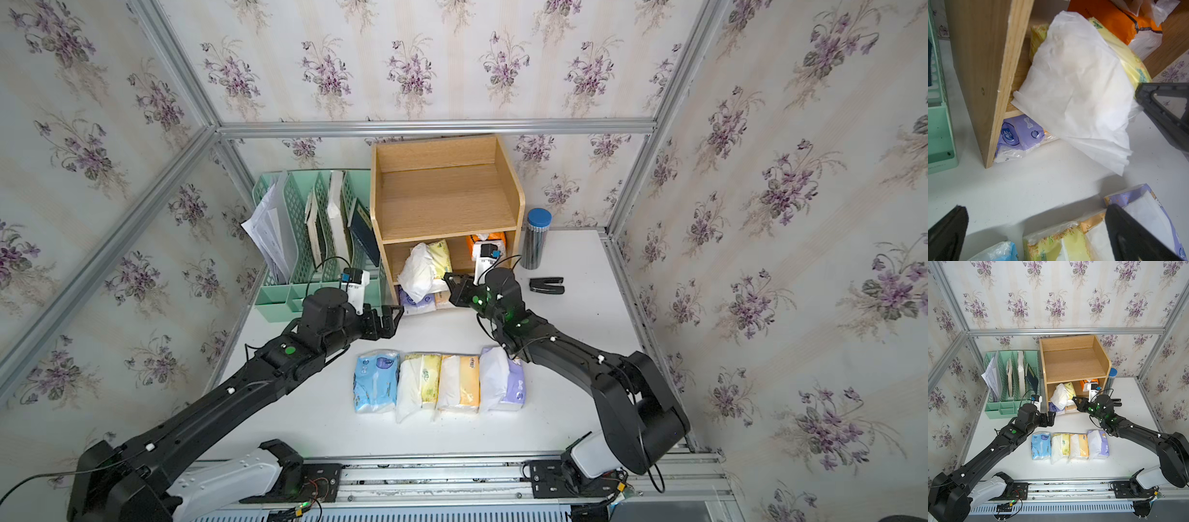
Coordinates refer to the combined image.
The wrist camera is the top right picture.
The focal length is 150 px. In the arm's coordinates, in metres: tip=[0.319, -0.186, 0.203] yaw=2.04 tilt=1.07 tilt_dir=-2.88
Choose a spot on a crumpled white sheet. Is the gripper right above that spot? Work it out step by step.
Crumpled white sheet: at (1075, 90)
Where the gripper would land: (998, 221)
Offset right in the picture ≈ 0.025 m
Offset up in the picture ≈ 0.084 m
Picture right, in the arm's axes = (cos(yaw), sin(yaw)) = (cos(2.04), sin(2.04)) = (-0.452, 0.892)
Picture up, in the arm's axes = (-sin(yaw), cos(yaw)) = (-0.892, -0.452)
Move = offset right * picture right + offset up * picture up = 0.025 * (-0.452, 0.892) + 0.084 * (-0.892, -0.452) = (-0.086, -0.016) m
New position = tip + move = (0.319, -0.186) + (-0.086, -0.016) = (0.233, -0.202) m
Length of the move = sqrt((-0.086)^2 + (-0.016)^2) = 0.087 m
Lined up (within 0.02 m)? 0.087 >= 0.02, so no
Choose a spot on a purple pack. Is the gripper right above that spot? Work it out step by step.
Purple pack: at (1021, 133)
Where the gripper would land: (998, 221)
Offset right in the picture ≈ 0.012 m
Offset up in the picture ≈ 0.124 m
Picture right, in the arm's axes = (cos(yaw), sin(yaw)) = (cos(2.04), sin(2.04)) = (-0.452, 0.892)
Picture up, in the arm's axes = (-sin(yaw), cos(yaw)) = (-0.892, -0.452)
Move = offset right * picture right + offset up * picture up = 0.012 * (-0.452, 0.892) + 0.124 * (-0.892, -0.452) = (-0.116, -0.045) m
New position = tip + move = (0.319, -0.186) + (-0.116, -0.045) = (0.203, -0.231) m
Length of the move = sqrt((-0.116)^2 + (-0.045)^2) = 0.124 m
Lined up (within 0.02 m)? 0.124 >= 0.02, so no
